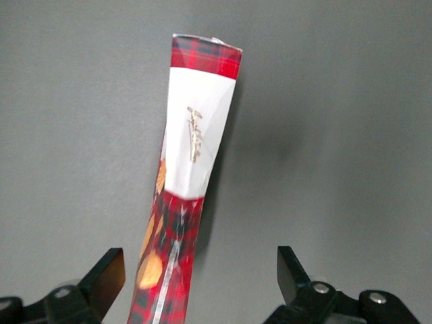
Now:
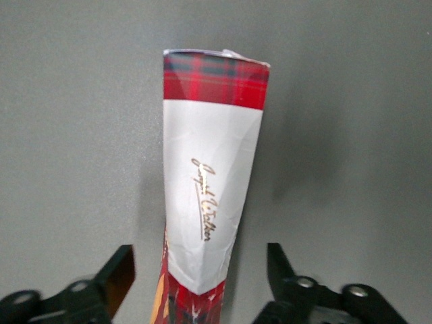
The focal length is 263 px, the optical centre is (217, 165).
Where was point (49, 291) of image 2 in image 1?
[55, 230]
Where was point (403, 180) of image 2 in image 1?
[347, 156]
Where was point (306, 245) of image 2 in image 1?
[269, 203]
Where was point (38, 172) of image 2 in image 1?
[52, 128]
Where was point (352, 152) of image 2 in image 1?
[309, 130]
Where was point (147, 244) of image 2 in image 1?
[140, 195]
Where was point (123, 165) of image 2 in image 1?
[125, 127]
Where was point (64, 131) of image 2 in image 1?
[77, 95]
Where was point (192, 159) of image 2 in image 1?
[188, 107]
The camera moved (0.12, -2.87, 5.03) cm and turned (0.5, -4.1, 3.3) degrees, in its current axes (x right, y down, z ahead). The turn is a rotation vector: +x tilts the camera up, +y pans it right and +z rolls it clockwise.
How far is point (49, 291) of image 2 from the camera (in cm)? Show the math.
Same point in image 1: (55, 230)
Lens distortion: small
Corrected for the turn = (55, 230) rotated by (-0.5, 4.1, -3.3) degrees = (83, 238)
Parallax in y = 238 - 291 = -53 px
Pixels from centre = 238 - 165 = 73 px
Depth = (focal length · move down - pixels from centre · move ahead) / parallax = (263 · (-2.87) - 73 · 5.03) / (-53) = (-754.81 - 367.19) / (-53) = -1122 / (-53) = 21.2 cm
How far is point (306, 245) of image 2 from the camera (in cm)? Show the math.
Same point in image 1: (269, 203)
Lens distortion: small
Corrected for the turn = (269, 203) rotated by (-0.5, 4.1, -3.3) degrees = (291, 202)
Parallax in y = 202 - 245 = -43 px
Pixels from centre = 202 - 165 = 37 px
Depth = (focal length · move down - pixels from centre · move ahead) / parallax = (263 · (-2.87) - 37 · 5.03) / (-43) = (-754.81 - 186.11) / (-43) = -940.92 / (-43) = 21.9 cm
